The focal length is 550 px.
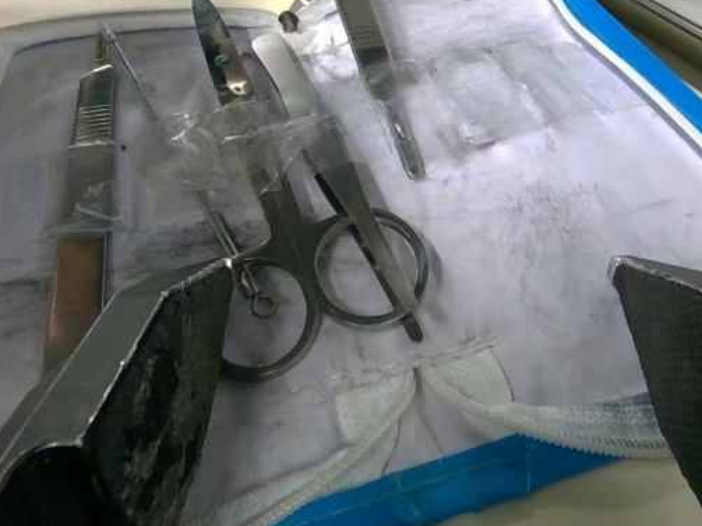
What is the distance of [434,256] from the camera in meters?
0.11

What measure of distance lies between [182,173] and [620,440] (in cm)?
9.7

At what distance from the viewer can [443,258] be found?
106 mm

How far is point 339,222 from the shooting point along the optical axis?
0.11m

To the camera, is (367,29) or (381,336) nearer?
(381,336)

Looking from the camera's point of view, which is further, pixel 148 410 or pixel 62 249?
pixel 62 249

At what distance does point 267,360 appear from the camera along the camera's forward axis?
0.09 meters

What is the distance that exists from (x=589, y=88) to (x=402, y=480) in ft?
0.35

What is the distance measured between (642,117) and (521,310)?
2.53 inches

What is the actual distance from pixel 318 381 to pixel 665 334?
0.180ft

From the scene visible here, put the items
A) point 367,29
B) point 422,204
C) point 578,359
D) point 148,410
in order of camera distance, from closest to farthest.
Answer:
point 148,410 → point 578,359 → point 422,204 → point 367,29

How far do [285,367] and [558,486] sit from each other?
0.149 feet

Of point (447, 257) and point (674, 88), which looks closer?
point (447, 257)

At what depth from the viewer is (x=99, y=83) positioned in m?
0.14

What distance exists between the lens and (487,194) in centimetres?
11.5

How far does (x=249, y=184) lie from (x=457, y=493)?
72mm

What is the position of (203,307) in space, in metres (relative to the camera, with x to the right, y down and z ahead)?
(-0.024, 0.007, 0.090)

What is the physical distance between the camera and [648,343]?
0.09m

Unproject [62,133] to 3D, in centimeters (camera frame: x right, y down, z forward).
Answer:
(-6.7, -3.0, 12.8)

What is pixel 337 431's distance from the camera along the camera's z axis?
0.08m

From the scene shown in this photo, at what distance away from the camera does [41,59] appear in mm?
151

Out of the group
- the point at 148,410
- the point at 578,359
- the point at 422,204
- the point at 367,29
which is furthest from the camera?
the point at 367,29

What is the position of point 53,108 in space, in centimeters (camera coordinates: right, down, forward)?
(-7.3, -3.8, 13.5)
